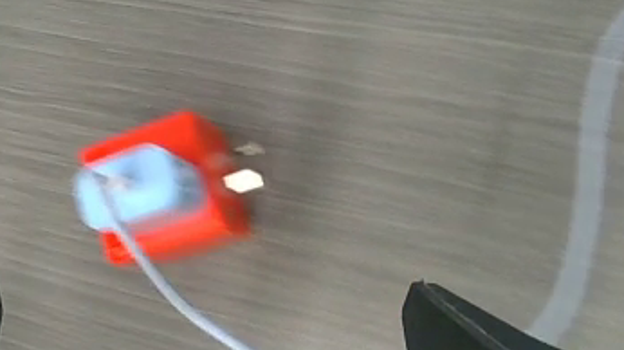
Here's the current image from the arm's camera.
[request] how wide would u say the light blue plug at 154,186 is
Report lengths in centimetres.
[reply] 3.0cm
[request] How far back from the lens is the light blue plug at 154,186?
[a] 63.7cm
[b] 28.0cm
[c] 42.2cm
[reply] [b] 28.0cm
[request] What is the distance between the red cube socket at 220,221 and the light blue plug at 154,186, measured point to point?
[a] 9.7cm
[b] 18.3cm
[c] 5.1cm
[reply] [c] 5.1cm
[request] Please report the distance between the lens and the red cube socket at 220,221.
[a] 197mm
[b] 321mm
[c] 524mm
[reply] [b] 321mm
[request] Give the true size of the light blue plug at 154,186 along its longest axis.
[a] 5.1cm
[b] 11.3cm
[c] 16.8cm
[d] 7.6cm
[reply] [a] 5.1cm
